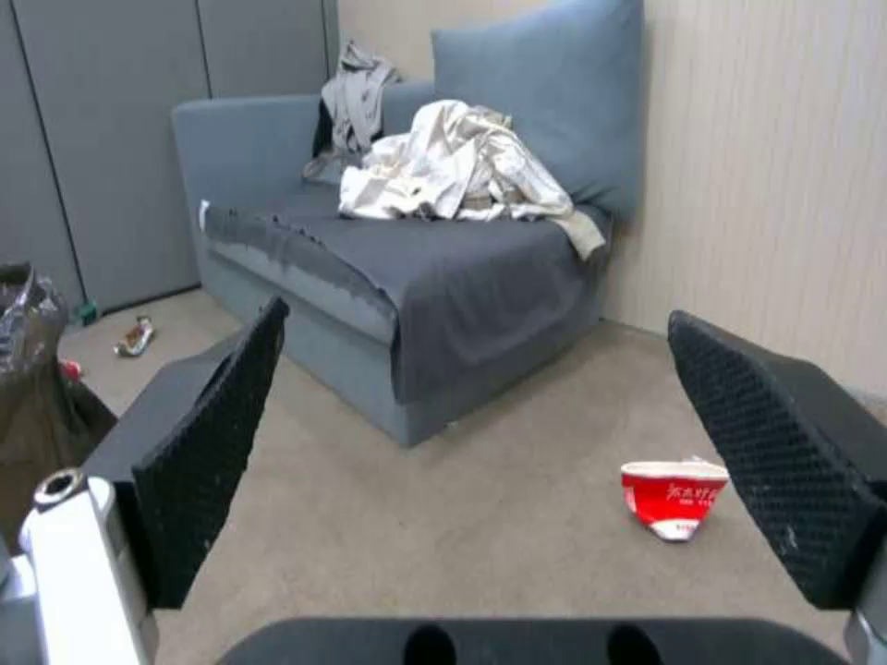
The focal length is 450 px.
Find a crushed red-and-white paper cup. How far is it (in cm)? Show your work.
Position in the image: (670, 495)
Edges: (627, 503), (715, 498)
Span in the image = sqrt((715 - 627)**2 + (503 - 498)**2) = 88 px
Physical span ~ 12.5 cm
Depth = focal length * physical span / span in the image = 450 * 12.5 / 88 = 63.9 cm
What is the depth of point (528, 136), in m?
1.194
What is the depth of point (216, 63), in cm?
174.6
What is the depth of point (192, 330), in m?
1.512
